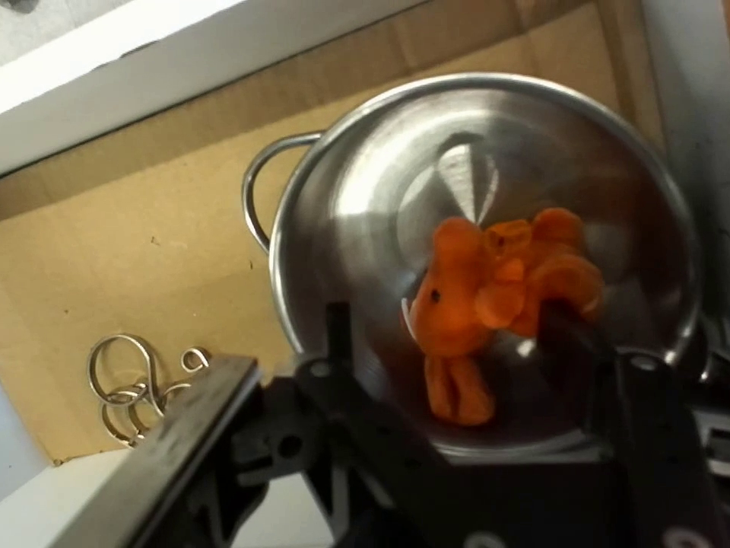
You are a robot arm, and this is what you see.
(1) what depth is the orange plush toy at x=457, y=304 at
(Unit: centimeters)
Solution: 17.5 centimeters.
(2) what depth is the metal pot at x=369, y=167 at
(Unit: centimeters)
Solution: 19.7 centimeters.
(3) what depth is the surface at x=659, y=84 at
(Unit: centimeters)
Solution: 17.0 centimeters.
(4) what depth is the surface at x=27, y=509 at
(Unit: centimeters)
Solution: 26.2 centimeters.
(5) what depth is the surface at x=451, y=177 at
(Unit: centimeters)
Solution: 20.0 centimeters.
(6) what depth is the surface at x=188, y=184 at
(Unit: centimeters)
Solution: 23.7 centimeters.
